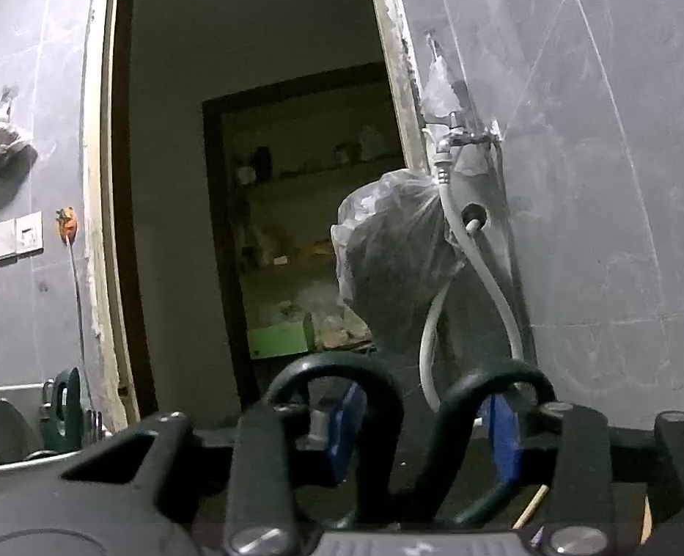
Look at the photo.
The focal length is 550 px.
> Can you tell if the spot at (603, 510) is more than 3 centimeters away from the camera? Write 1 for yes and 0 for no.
1
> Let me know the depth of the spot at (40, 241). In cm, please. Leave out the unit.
113.7
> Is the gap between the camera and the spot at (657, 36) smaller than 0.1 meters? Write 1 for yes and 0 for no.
0
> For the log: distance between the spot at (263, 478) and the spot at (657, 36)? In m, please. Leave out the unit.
0.352
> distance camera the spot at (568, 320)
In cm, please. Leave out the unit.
64.7
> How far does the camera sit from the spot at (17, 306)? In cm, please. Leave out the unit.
113.0
